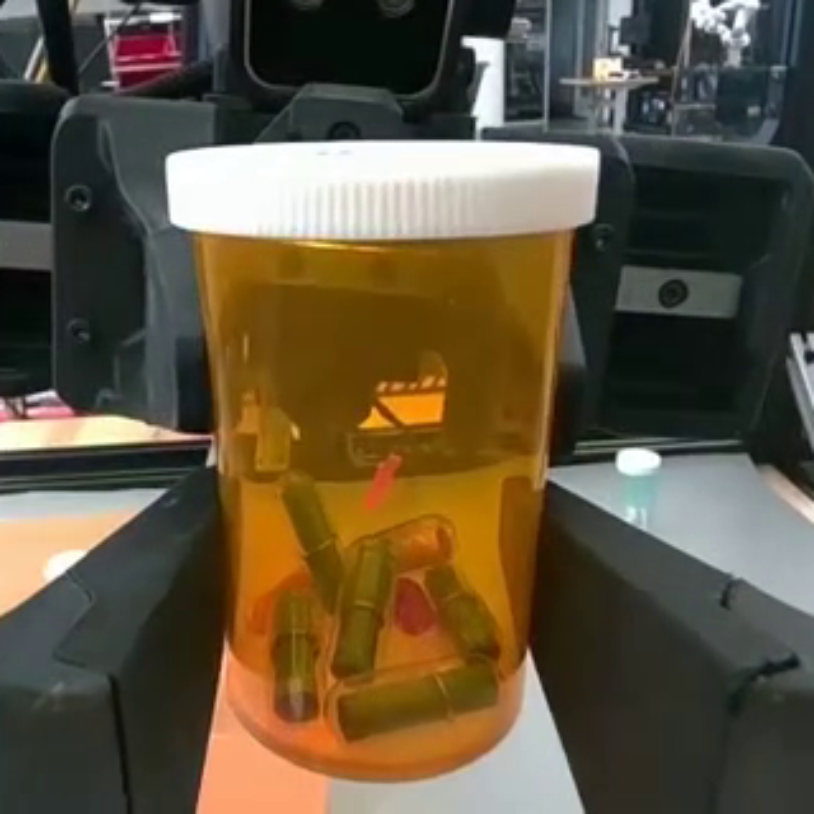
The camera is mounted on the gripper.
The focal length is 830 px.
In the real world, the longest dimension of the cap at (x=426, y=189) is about 4.1cm.
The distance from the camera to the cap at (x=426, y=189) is 7.0cm.
